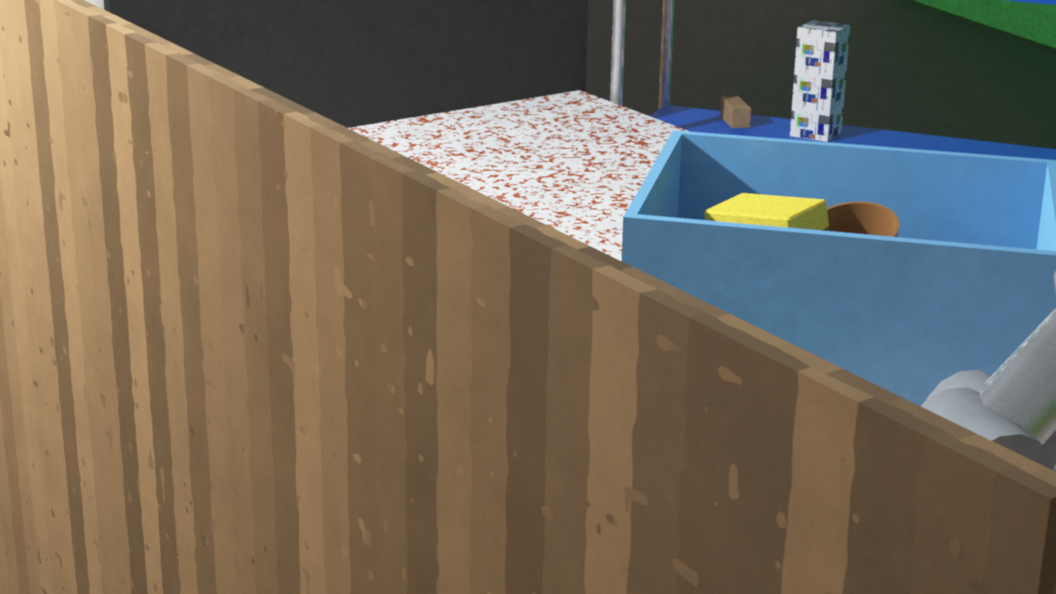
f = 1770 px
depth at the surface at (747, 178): 1.90 m
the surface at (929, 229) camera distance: 1.87 m
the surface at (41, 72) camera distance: 1.59 m
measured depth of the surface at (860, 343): 1.63 m
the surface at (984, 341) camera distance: 1.60 m
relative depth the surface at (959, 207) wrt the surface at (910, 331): 0.24 m
